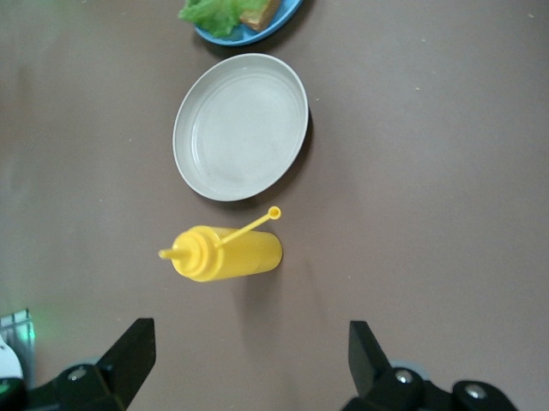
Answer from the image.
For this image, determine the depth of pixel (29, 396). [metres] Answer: 0.102
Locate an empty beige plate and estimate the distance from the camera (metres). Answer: (240, 127), 0.447m
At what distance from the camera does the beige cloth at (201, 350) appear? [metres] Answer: not found
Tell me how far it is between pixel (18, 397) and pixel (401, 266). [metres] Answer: 0.319
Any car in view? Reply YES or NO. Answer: NO
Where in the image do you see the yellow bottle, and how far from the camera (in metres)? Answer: (224, 253), 0.290m
